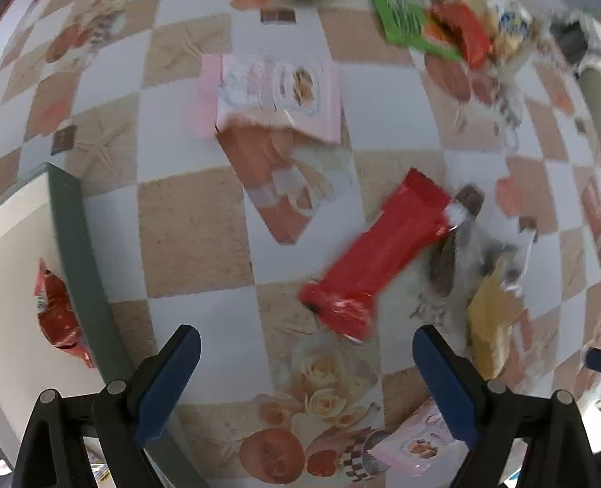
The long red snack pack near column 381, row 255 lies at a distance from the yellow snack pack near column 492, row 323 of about 79 millimeters.
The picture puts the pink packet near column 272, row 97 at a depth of 131 millimeters.
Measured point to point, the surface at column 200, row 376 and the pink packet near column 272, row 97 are 157 millimeters apart.
